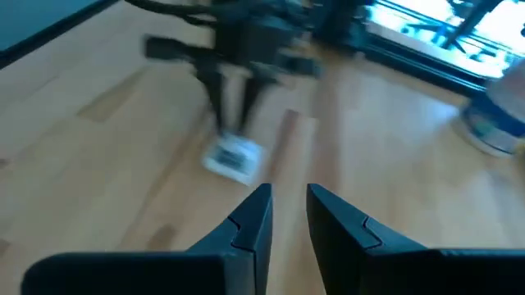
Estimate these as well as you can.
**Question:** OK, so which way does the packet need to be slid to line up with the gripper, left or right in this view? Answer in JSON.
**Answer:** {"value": "right"}

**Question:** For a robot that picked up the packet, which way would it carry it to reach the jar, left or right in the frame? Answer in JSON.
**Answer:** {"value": "right"}

